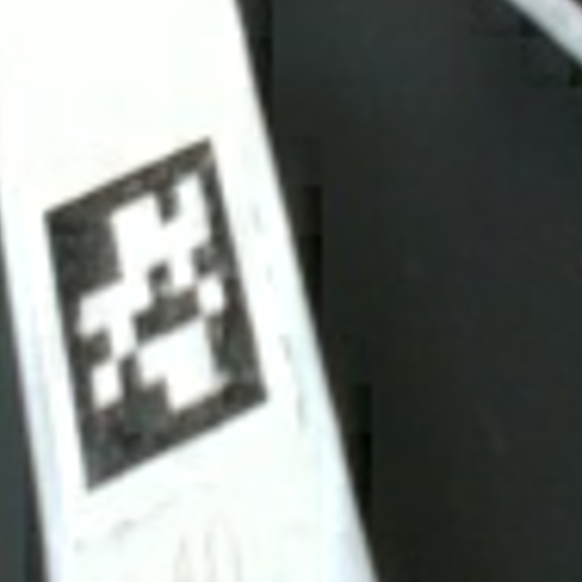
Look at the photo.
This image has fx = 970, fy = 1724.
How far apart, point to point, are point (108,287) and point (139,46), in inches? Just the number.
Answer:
0.7
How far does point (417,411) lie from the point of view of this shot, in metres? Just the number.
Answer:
0.134
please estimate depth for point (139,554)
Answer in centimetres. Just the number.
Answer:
9.4
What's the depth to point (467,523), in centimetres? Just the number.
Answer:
13.0
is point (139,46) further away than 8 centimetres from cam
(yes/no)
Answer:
Yes
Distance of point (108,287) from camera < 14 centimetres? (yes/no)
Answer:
Yes
